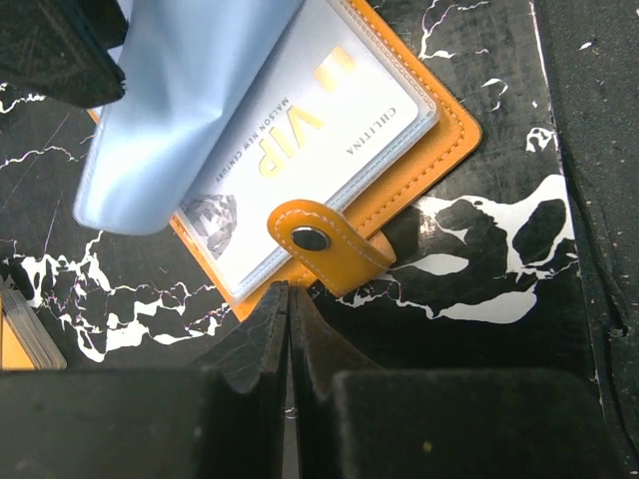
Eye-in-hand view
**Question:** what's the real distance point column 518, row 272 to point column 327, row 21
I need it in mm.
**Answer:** Around 89 mm

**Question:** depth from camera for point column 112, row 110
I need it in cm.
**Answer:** Around 12.3 cm

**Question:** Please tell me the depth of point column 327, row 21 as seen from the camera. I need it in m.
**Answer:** Around 0.123 m

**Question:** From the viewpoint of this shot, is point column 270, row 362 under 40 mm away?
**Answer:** No

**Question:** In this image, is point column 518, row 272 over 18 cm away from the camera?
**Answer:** No

